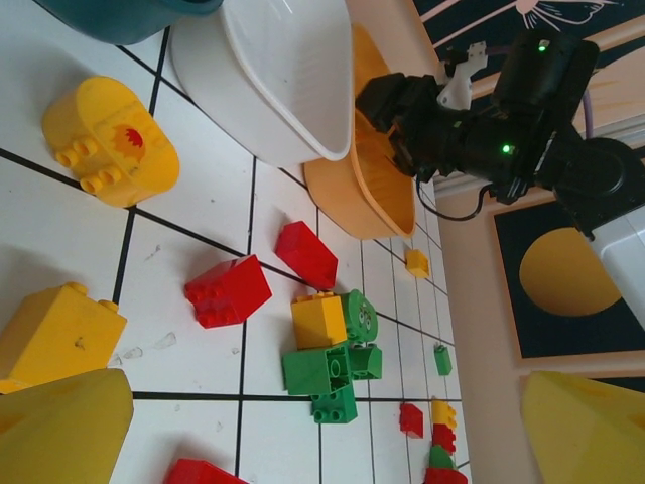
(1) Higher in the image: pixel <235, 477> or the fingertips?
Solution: The fingertips.
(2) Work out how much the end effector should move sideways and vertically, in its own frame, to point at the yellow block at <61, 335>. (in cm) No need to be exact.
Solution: Left: 10cm and down: 3cm.
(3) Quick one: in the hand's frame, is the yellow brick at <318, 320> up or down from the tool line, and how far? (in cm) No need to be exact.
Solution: Down: 13cm.
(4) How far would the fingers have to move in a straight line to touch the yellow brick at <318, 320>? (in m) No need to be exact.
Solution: ~0.23m.
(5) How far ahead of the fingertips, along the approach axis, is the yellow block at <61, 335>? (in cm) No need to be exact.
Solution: ~5cm.
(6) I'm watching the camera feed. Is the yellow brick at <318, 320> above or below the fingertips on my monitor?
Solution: Above.
